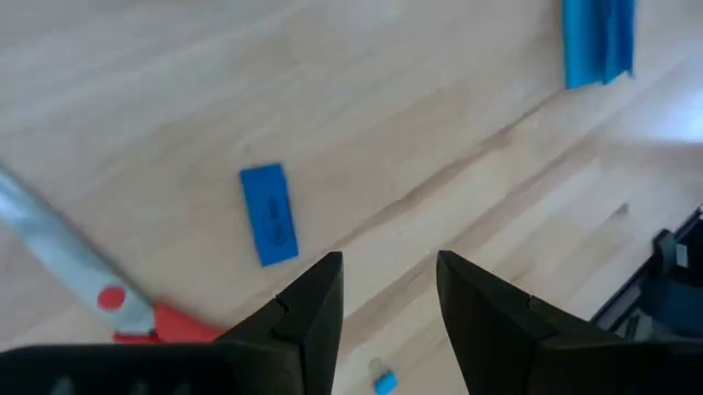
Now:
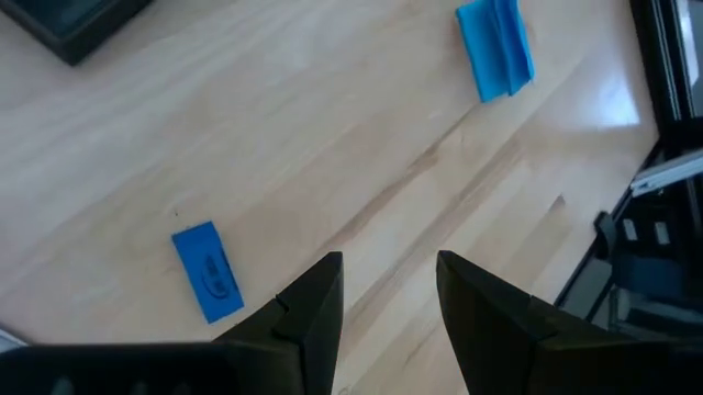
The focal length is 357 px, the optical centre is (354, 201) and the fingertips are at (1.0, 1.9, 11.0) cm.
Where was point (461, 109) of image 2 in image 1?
[546, 91]
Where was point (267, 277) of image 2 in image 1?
[323, 232]
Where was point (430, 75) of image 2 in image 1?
[520, 50]
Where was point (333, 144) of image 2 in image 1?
[410, 106]
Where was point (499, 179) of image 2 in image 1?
[567, 175]
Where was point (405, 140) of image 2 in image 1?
[482, 115]
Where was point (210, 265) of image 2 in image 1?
[272, 208]
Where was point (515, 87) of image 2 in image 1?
[610, 76]
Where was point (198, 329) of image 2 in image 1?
[251, 269]
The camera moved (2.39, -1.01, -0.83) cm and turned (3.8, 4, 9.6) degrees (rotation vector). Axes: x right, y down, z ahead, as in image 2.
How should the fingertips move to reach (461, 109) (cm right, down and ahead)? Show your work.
Same point in image 1: (546, 91)
Lens distortion: small
Without the rotation = (546, 91) rotated by (-3.8, -4, -9.6) degrees = (494, 93)
Disparity in x = 494 - 461 = 33 px
Pixels from centre = 494 - 354 = 140 px
Depth = (focal length * move right - pixels from centre * move ahead) / disparity = (357 * 2.39 - 140 * (-0.83)) / 33 = (853.23 - (-116.2)) / 33 = 969.43 / 33 = 29.4 cm
Right of the camera = (x - centre x) * depth / focal length = (461 - 354) * 29.4 / 357 = 8.8 cm
Down from the camera = (y - centre y) * depth / focal length = (109 - 201) * 29.4 / 357 = -7.6 cm
Offset = (right, down, depth) - fingertips = (8.8, -7.6, 29.4) - (1.0, 1.9, 11.0) = (7.8, -9.5, 18.4) cm
Is that point where the fingertips would close? no
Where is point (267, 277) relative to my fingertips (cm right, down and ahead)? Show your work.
Same point in image 1: (323, 232)
Lens distortion: small
Without the rotation = (323, 232) rotated by (-3.8, -4, -9.6) degrees = (305, 263)
Disparity in x = 305 - 267 = 38 px
Pixels from centre = 305 - 354 = -49 px
Depth = (focal length * move right - pixels from centre * move ahead) / disparity = (357 * 2.39 - (-49) * (-0.83)) / 38 = (853.23 - 40.67) / 38 = 812.56 / 38 = 21.4 cm
Right of the camera = (x - centre x) * depth / focal length = (267 - 354) * 21.4 / 357 = -5.2 cm
Down from the camera = (y - centre y) * depth / focal length = (277 - 201) * 21.4 / 357 = 4.6 cm
Offset = (right, down, depth) - fingertips = (-5.2, 4.6, 21.4) - (1.0, 1.9, 11.0) = (-6.2, 2.7, 10.4) cm
Is that point where the fingertips would close? no
